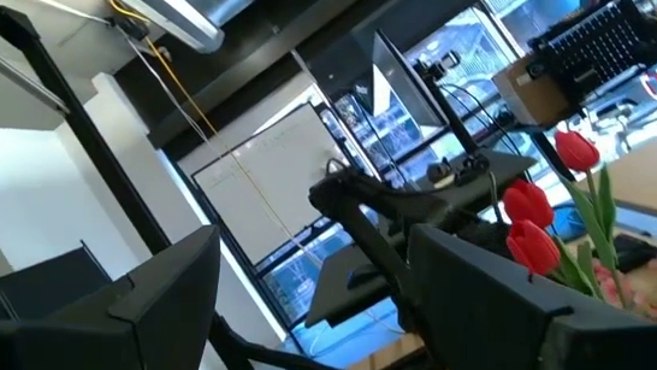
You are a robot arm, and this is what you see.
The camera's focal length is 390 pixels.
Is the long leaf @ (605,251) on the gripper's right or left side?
right
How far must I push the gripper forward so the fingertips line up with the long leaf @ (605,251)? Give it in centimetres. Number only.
25
